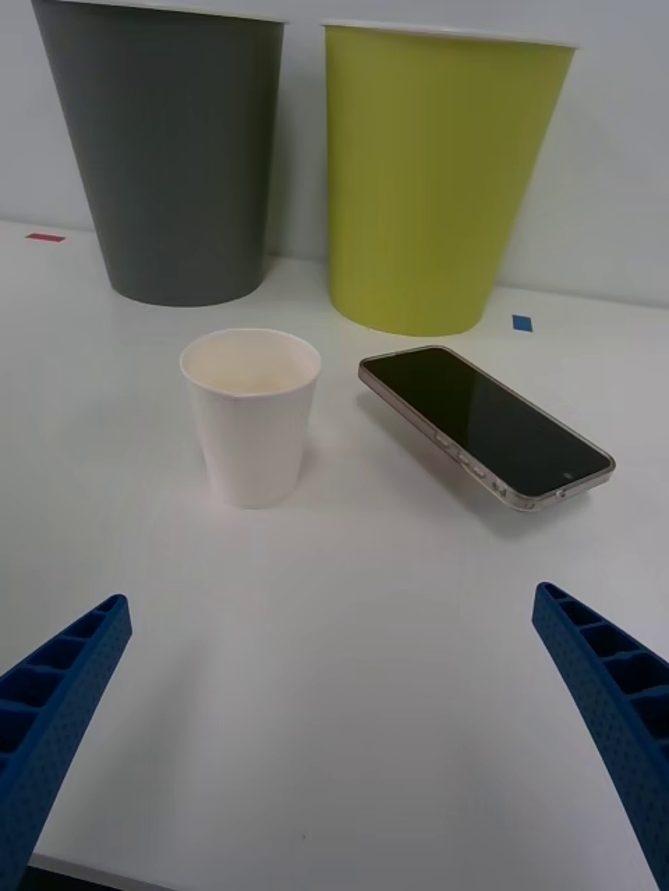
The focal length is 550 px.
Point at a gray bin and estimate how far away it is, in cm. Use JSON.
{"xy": [172, 153], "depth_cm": 43.8}
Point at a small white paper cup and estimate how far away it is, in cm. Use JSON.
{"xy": [252, 415], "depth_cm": 26.1}
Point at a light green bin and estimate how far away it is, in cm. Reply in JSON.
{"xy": [431, 174], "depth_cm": 42.1}
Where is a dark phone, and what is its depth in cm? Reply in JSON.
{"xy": [485, 421], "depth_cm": 33.3}
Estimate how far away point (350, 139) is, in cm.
43.5
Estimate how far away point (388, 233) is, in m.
0.46
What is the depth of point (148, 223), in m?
0.47
